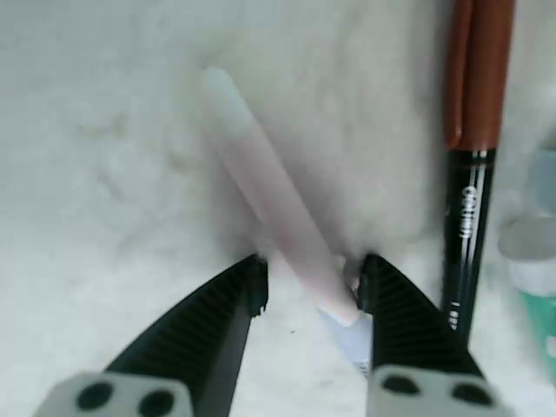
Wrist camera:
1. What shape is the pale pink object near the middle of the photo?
It is long, thin and straight, like a stick.
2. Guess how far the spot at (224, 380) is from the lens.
The distance from the camera to the spot at (224, 380) comes out to 97 mm.
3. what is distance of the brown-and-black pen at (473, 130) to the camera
The camera depth at the brown-and-black pen at (473, 130) is 120 mm.
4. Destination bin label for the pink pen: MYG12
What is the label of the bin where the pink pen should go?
The pink pen should go in the bin labelled MYG12.
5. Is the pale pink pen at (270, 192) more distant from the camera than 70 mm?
yes
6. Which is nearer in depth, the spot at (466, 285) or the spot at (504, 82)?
Between the spot at (466, 285) and the spot at (504, 82), the lens is nearest to the spot at (504, 82).
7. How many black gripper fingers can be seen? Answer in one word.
Two
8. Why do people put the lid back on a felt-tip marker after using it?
To stop it drying out
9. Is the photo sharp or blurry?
The photo is rather blurry and soft.
